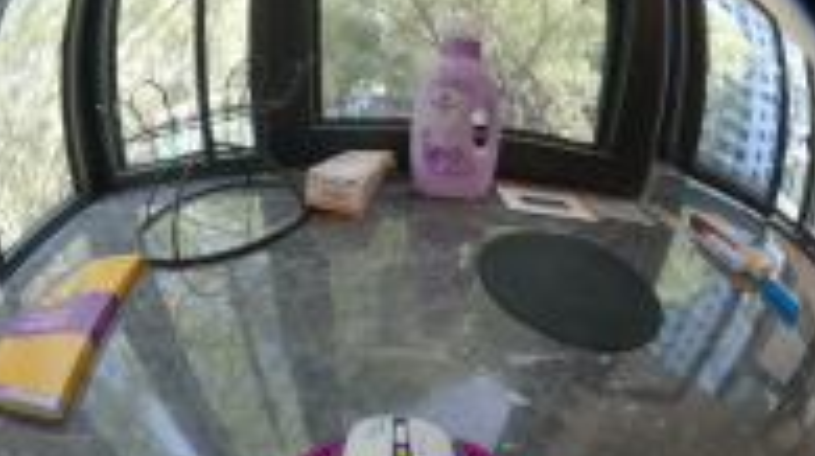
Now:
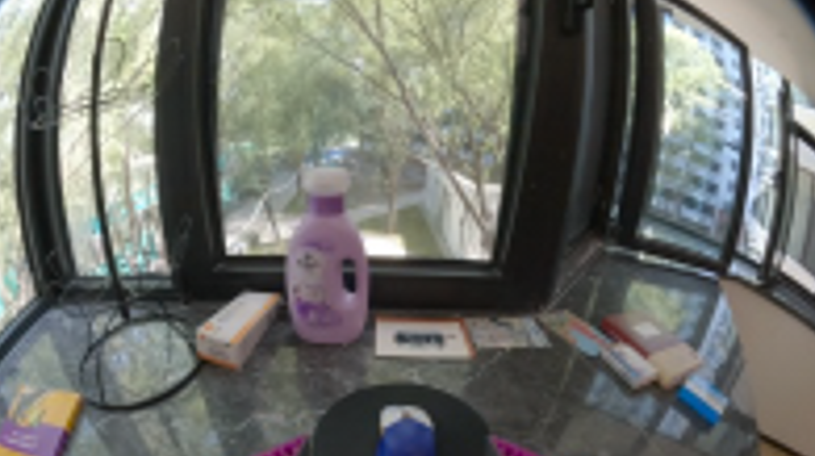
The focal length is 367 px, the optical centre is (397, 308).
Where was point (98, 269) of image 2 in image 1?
[153, 160]
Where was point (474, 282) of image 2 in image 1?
[583, 160]
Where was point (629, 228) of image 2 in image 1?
[687, 156]
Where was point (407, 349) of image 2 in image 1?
[537, 208]
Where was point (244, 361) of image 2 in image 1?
[365, 207]
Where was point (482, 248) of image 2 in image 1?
[586, 133]
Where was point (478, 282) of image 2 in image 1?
[587, 160]
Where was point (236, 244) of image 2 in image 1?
[332, 109]
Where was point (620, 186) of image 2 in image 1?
[678, 119]
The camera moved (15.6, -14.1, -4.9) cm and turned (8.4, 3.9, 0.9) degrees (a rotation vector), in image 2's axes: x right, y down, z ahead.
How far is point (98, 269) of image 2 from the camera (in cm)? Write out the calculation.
Same point in image 1: (153, 160)
Lens distortion: too large to triangulate
Estimated depth ~ 65.3 cm
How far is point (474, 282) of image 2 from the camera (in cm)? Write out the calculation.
Same point in image 1: (583, 160)
Lens distortion: too large to triangulate
Estimated depth ~ 67.2 cm
